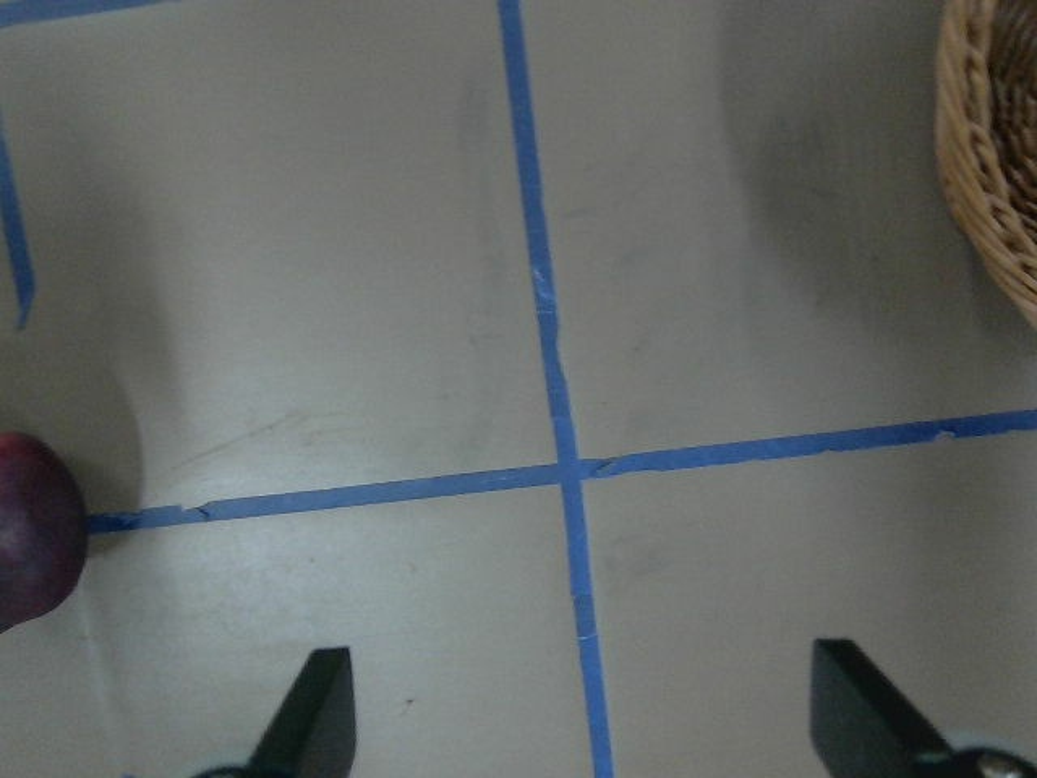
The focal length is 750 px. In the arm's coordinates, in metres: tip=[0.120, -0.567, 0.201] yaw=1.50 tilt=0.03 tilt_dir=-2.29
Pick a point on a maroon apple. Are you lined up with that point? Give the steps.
Maroon apple: at (41, 501)
Where the gripper would land: (558, 471)
Gap right in the image ≈ -0.233 m
Gap up in the image ≈ -0.006 m
Image right, in the arm's axes = (cos(yaw), sin(yaw)) = (cos(1.50), sin(1.50)) = (0.071, 0.997)
Image up, in the arm's axes = (-sin(yaw), cos(yaw)) = (-0.997, 0.071)
Move = gap right × image right + gap up × image up = -0.233 × (0.071, 0.997) + (-0.006) × (-0.997, 0.071) = (-0.011, -0.233) m
New position = tip + move = (0.120, -0.567) + (-0.011, -0.233) = (0.109, -0.800) m
Length of the move = √((-0.011)² + (-0.233)²) = 0.233 m
Lined up (within 0.02 m)? 0.233 ≥ 0.02, so no
